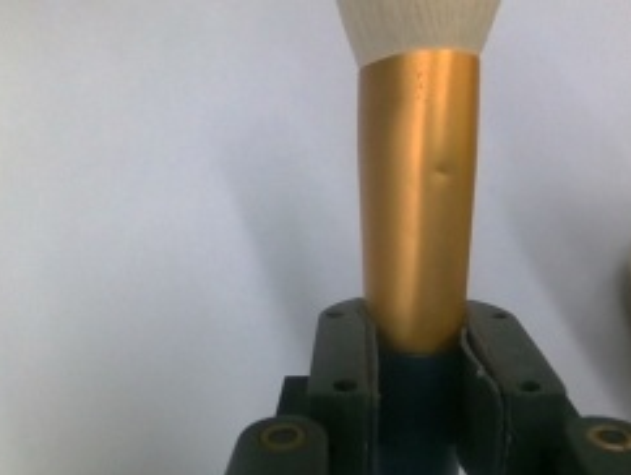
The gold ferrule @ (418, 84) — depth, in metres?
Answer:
0.073 m
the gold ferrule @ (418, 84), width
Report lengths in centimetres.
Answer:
1.6 cm
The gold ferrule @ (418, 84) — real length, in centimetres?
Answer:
4.2 cm
